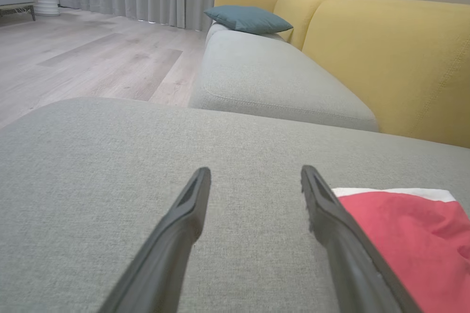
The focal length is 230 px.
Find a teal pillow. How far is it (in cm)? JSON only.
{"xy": [248, 19], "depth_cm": 149.7}
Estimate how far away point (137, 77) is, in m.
1.430
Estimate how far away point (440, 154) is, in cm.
43.9
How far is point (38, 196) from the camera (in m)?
0.202
